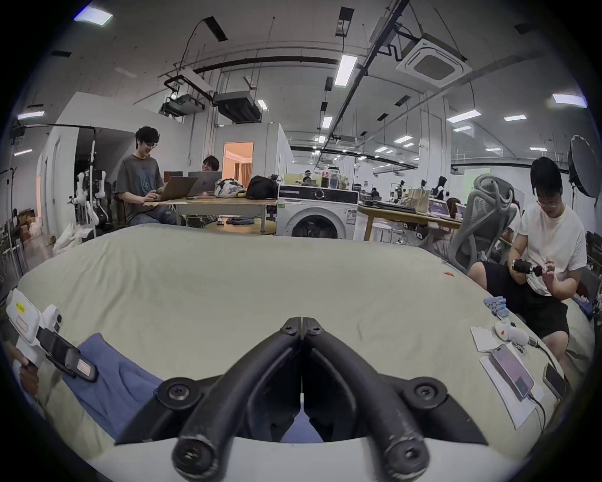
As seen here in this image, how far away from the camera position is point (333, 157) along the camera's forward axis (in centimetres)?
741.0

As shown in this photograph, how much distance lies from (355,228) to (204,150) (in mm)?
5800

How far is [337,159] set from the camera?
741.9cm

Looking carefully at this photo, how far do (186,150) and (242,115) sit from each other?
2.214 meters

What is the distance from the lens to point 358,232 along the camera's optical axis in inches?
53.29

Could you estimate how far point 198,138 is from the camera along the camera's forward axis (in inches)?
181.54

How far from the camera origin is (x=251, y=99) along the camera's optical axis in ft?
13.137

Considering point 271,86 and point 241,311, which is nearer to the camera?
point 241,311

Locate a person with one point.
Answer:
(547, 249)

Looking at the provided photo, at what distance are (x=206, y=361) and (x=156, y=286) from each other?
29.6cm

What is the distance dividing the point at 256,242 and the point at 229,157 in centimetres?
621.9

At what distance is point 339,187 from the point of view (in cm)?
133.0

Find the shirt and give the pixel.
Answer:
(110, 375)

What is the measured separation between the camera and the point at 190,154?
4723 mm

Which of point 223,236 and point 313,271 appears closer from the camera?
point 313,271

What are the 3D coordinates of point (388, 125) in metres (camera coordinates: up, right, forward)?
(5.311, 4.008, 6.463)

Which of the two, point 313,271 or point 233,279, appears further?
point 313,271

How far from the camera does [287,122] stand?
23.021ft

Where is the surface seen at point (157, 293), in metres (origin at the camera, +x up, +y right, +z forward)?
(-0.133, -0.366, 0.347)
